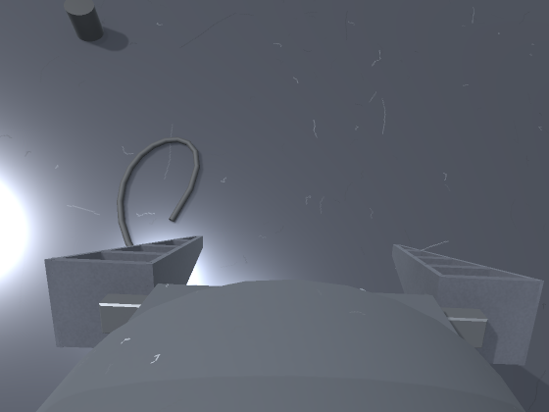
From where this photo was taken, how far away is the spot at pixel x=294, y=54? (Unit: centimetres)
About 27.2 cm.
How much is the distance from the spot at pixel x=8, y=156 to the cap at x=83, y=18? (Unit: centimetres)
About 9.4 cm.
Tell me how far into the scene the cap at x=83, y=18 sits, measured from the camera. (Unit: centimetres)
About 23.9 cm.
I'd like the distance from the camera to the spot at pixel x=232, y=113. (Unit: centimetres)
About 24.6 cm.
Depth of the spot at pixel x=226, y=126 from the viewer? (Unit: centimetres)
About 24.2 cm.
